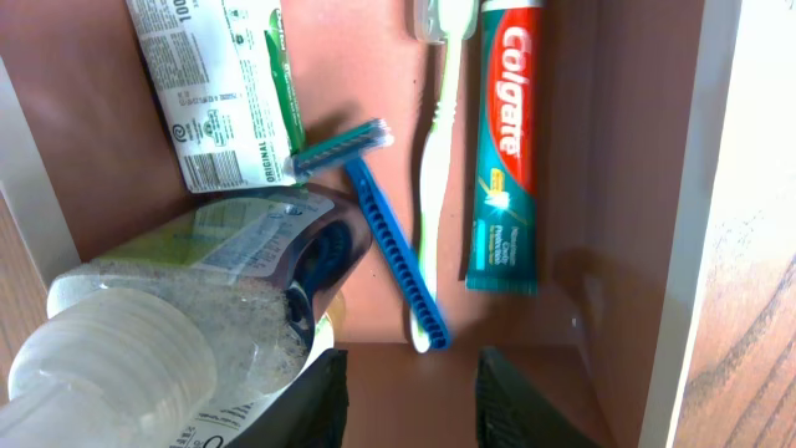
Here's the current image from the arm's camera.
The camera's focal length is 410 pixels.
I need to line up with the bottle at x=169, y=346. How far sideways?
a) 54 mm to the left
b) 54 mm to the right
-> a
